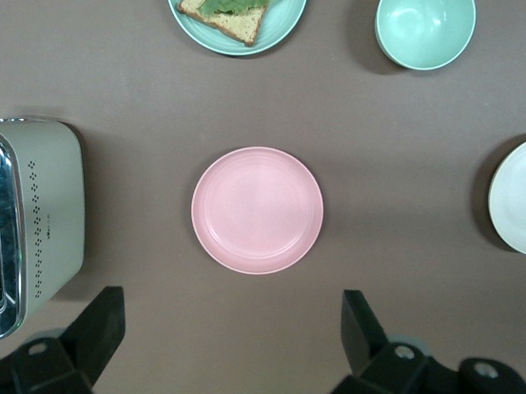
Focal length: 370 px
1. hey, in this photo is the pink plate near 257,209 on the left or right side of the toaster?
right
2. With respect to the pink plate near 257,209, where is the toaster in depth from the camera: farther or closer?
closer
